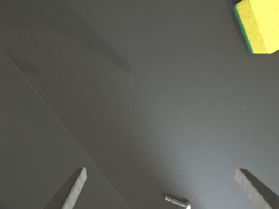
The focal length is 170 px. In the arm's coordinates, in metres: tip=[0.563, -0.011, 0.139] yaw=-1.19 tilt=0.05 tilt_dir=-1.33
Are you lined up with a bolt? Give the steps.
Bolt: pixel (178, 202)
Where the gripper would land: (147, 111)
Offset right in the picture ≈ 0.052 m
Offset up in the picture ≈ -0.156 m
Picture right, in the arm's axes = (cos(yaw), sin(yaw)) = (cos(-1.19), sin(-1.19)) = (0.372, -0.928)
Picture up, in the arm's axes = (-sin(yaw), cos(yaw)) = (0.928, 0.372)
Move = offset right * picture right + offset up * picture up = 0.052 * (0.372, -0.928) + (-0.156) * (0.928, 0.372) = (-0.125, -0.106) m
Target = tip + move = (0.563, -0.011) + (-0.125, -0.106) = (0.438, -0.117) m
Distance to move = sqrt((-0.125)^2 + (-0.106)^2) = 0.164 m
Lined up (within 0.02 m)? 0.164 >= 0.02, so no
